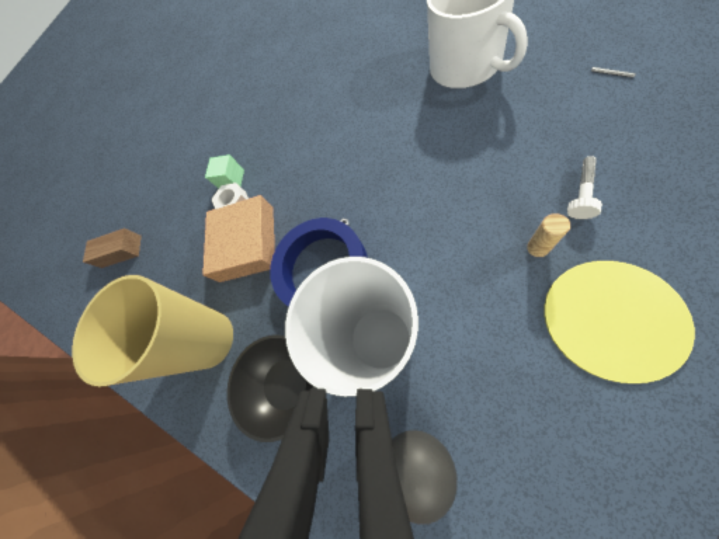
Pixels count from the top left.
What's farther from the viewpoint: the box at <239, 239> or the coaster at <618, 322>?
The box.
What distance is there between the box at <239, 239> and the cup at <351, 326>? (in inches)
6.5 inches.
Checking: how far is pixel <662, 267> from my camera right now? (in inches)
9.5 inches.
Depth check: which is nearer the camera, the ball at <424, 476> or the cylinder at <548, 235>?
The ball.
the depth at the cup at <351, 326>? (in inches)
11.1 inches.
delta depth the bowl at <264, 389> vs pixel <309, 345>? (in inches)
3.3 inches.
How far does the camera sit from pixel <176, 56>? (in inches)
22.0 inches.
Pixel <84, 0> — depth? (in inches)
30.7 inches.
